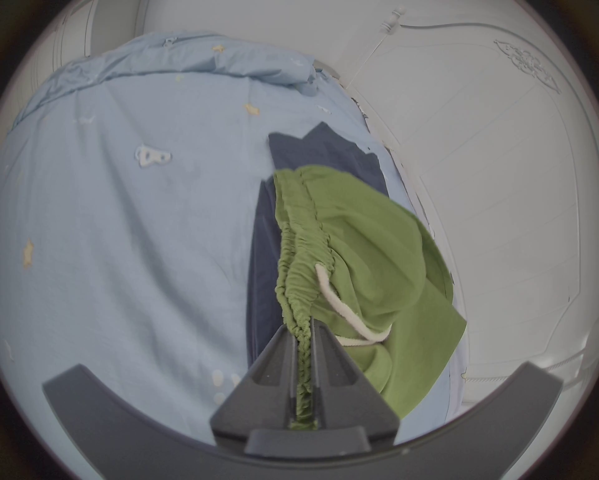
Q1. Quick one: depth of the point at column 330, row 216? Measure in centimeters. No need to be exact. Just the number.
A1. 14

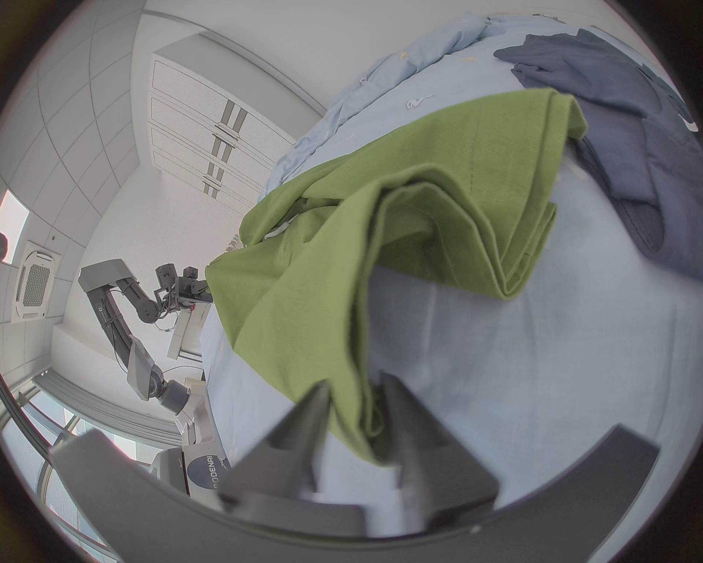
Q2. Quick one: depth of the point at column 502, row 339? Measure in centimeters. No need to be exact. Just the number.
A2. 7

